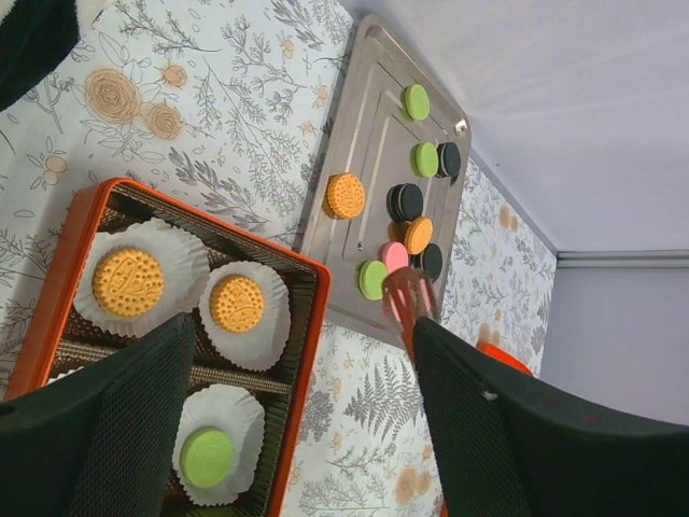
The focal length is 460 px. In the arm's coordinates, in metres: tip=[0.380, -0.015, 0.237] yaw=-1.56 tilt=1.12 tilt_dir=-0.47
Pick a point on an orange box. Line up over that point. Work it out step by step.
Orange box: pixel (66, 344)
Where the gripper would land: (80, 303)
Gap right in the image ≈ -0.017 m
Gap up in the image ≈ -0.022 m
Image right, in the arm's axes = (cos(yaw), sin(yaw)) = (cos(-1.56), sin(-1.56)) = (0.011, -1.000)
Image up, in the arm's axes = (-sin(yaw), cos(yaw)) = (1.000, 0.011)
Move = gap right * image right + gap up * image up = -0.017 * (0.011, -1.000) + (-0.022) * (1.000, 0.011) = (-0.022, 0.017) m
Goal = tip + move = (0.380, -0.015) + (-0.022, 0.017) = (0.358, 0.002) m
Length of the move = sqrt((-0.022)^2 + 0.017^2) = 0.028 m
Lined up to begin with (within 0.02 m)? 0.028 >= 0.02, so no
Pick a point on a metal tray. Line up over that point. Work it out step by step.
Metal tray: pixel (377, 135)
Where the gripper would land: (80, 303)
Gap right in the image ≈ 0.320 m
Gap up in the image ≈ 0.188 m
Image right, in the arm's axes = (cos(yaw), sin(yaw)) = (cos(-1.56), sin(-1.56)) = (0.011, -1.000)
Image up, in the arm's axes = (-sin(yaw), cos(yaw)) = (1.000, 0.011)
Move = gap right * image right + gap up * image up = 0.320 * (0.011, -1.000) + 0.188 * (1.000, 0.011) = (0.192, -0.318) m
Goal = tip + move = (0.380, -0.015) + (0.192, -0.318) = (0.572, -0.333) m
Length of the move = sqrt(0.192^2 + (-0.318)^2) = 0.371 m
Lined up to begin with (within 0.02 m)? 0.371 >= 0.02, so no
